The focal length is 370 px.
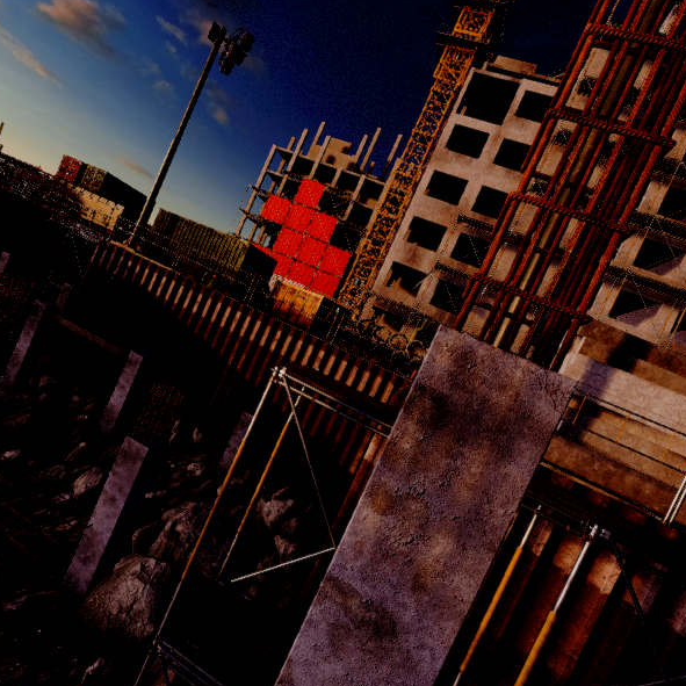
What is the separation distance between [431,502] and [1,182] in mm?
43519

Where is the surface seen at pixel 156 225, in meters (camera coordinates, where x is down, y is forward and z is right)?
(-5.96, 19.11, -9.49)

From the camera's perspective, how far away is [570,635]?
5285mm

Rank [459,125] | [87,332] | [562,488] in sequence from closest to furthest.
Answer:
[562,488]
[87,332]
[459,125]

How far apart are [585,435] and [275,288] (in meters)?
14.1

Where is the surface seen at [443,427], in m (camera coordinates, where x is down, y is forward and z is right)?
(0.37, 1.62, 0.44)

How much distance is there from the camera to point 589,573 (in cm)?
536

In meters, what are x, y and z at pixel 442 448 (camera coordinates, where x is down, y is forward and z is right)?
(0.46, 1.61, 0.44)

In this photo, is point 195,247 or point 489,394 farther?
point 195,247

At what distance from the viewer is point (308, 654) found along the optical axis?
5.49ft

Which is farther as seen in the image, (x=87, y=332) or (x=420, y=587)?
(x=87, y=332)

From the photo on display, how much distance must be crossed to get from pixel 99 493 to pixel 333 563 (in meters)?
12.1

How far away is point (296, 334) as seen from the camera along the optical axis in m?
15.1

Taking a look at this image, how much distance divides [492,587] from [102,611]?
25.4 feet

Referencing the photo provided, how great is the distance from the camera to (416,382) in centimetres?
166

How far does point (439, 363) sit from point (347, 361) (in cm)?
1282

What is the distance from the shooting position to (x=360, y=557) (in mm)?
1654

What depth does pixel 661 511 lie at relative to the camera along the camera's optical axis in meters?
6.26

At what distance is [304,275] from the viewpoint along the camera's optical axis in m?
55.6

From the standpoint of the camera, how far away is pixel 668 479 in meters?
8.01

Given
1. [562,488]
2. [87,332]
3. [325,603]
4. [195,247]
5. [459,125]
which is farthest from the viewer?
[459,125]

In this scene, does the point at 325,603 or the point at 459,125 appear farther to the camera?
the point at 459,125

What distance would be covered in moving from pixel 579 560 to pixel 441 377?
3.73 meters
